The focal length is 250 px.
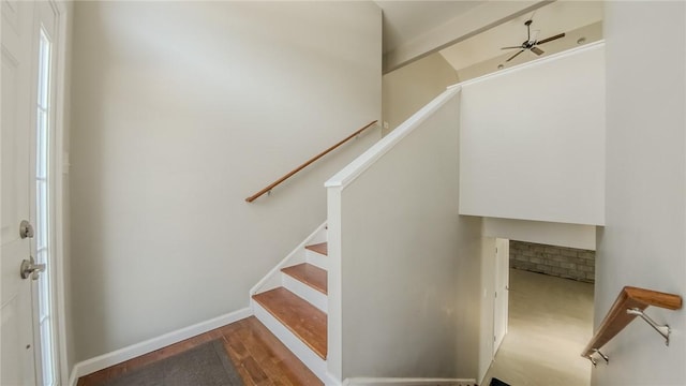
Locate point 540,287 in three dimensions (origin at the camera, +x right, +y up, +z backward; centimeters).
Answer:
(529, -254, -662)

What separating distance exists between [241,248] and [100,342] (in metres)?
1.00

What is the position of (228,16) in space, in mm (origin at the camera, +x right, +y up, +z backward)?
(-959, 1481, -2078)

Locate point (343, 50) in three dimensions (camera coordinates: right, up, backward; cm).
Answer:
(1, 165, -287)

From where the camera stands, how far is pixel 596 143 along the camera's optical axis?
1.68 m

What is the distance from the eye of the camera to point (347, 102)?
2.92 meters

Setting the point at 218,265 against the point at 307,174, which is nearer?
the point at 218,265

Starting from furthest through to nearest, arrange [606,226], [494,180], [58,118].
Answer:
[494,180], [606,226], [58,118]

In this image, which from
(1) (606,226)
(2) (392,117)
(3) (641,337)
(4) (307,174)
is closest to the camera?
(3) (641,337)

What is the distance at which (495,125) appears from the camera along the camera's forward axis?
207cm

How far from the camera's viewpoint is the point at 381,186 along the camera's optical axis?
1.49 meters

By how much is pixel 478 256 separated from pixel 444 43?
297 centimetres

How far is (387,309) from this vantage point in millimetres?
1557

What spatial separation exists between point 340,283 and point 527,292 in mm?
7345

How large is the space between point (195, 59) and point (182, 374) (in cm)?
220

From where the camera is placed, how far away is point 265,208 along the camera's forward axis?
2.27 meters

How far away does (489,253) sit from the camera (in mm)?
3240

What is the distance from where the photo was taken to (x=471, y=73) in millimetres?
5645

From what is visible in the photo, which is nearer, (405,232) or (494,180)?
(405,232)

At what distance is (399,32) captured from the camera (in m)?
3.71

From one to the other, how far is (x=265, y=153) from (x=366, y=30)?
2.13 meters

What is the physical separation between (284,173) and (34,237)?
1.57m

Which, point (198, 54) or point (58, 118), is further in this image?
point (198, 54)
